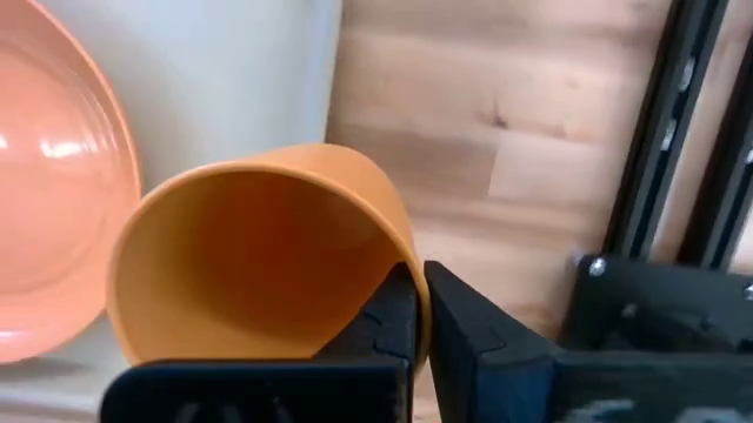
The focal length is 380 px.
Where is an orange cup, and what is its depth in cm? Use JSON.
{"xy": [280, 282], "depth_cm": 15.3}
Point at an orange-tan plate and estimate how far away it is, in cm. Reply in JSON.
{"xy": [68, 165], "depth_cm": 25.4}
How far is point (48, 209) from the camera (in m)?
0.261
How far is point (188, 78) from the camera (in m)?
0.243
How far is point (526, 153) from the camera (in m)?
0.256
